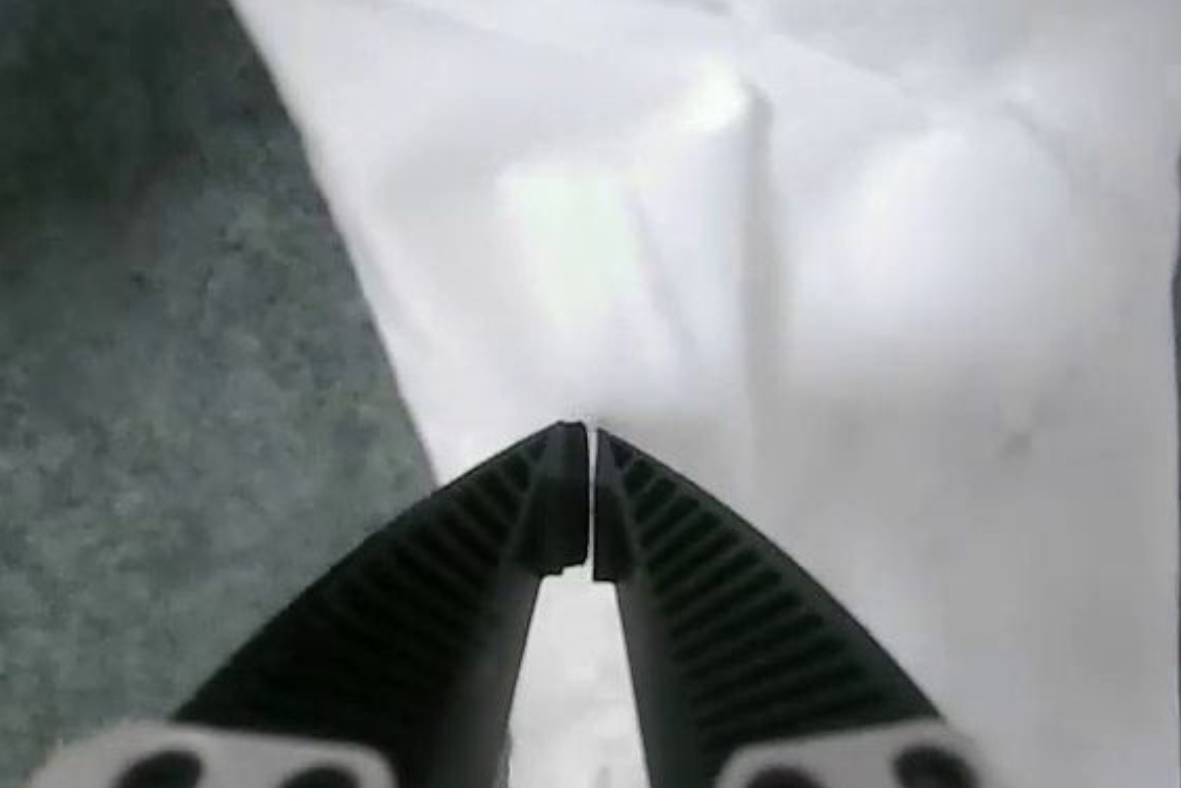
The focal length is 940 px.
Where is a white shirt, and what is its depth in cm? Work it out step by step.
Position in the image: (841, 214)
Edges: (368, 298), (1171, 298)
Apparent size = 1171 - 368 = 803 px
Physical size: about 12.5 cm
Distance = focal length * physical size / apparent size = 940 * 12.5 / 803 = 14.6 cm
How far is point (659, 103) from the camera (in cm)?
12.9
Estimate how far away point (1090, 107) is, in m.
0.135
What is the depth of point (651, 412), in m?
0.145
